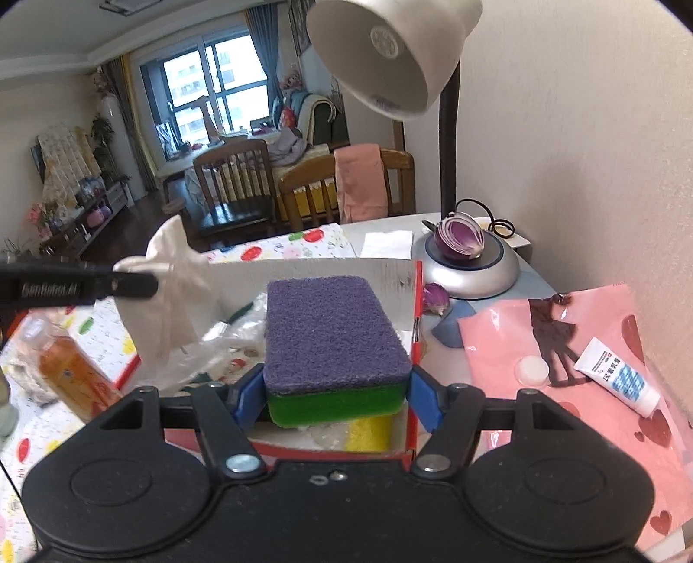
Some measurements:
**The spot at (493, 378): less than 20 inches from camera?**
yep

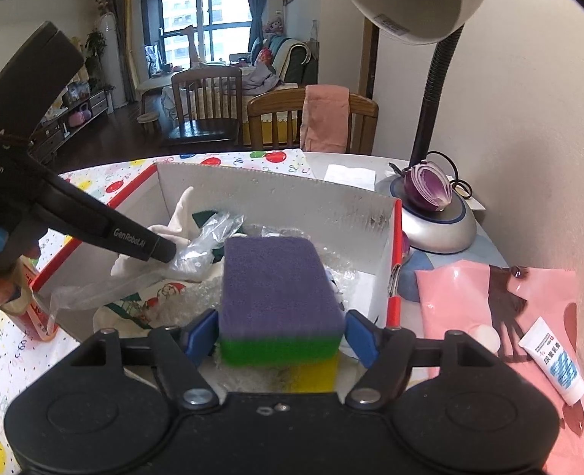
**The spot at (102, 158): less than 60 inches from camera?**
nope

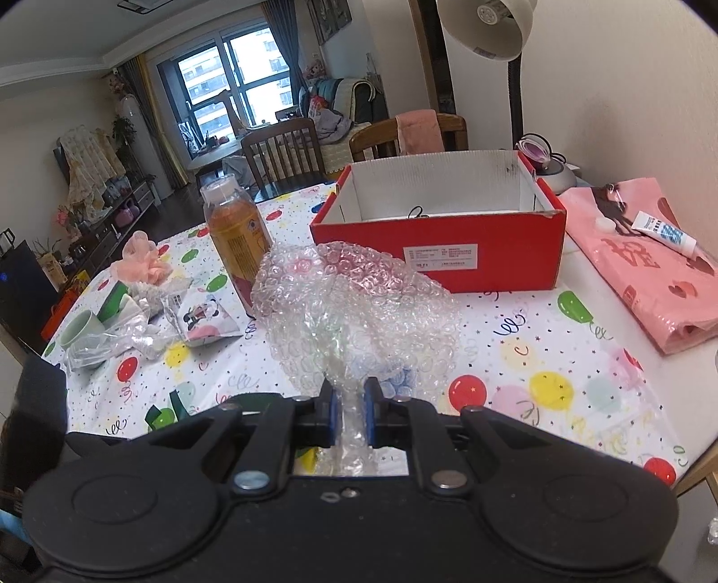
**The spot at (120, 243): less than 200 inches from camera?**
yep

